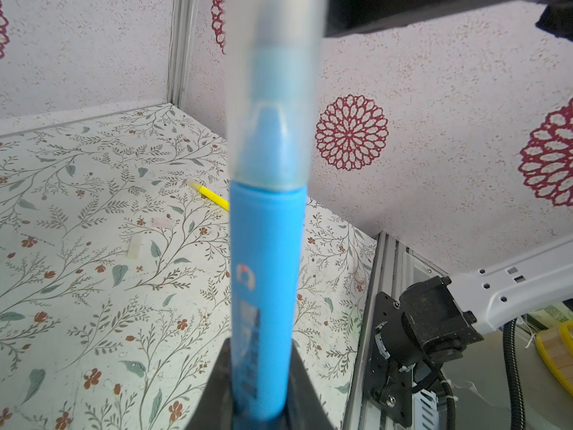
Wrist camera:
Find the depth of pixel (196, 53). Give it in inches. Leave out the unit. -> 26.3
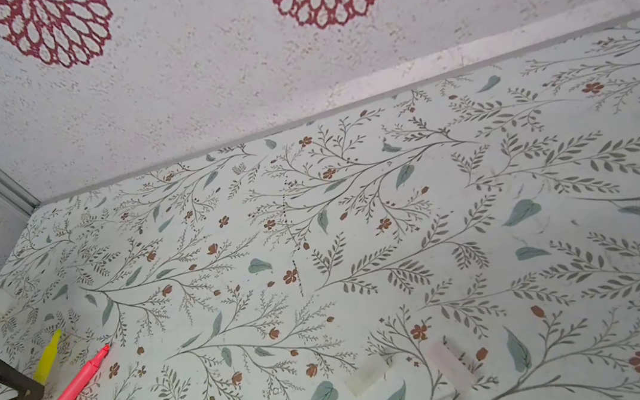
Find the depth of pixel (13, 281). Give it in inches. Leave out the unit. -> 24.7
